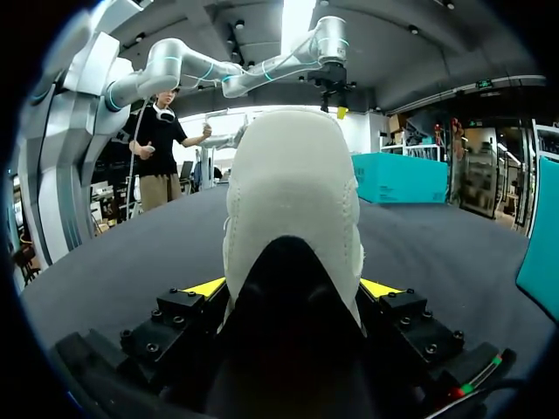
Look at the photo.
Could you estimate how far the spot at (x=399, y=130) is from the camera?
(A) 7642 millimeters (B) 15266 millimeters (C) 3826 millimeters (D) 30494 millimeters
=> C
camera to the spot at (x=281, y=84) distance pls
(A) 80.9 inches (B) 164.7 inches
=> B
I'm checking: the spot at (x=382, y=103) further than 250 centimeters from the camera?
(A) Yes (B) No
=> A
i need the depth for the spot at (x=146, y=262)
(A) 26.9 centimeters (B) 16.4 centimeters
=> B
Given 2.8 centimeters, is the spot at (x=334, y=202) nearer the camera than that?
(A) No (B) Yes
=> A
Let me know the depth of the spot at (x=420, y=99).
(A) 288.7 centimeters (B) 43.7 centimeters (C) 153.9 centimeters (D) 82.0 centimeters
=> A
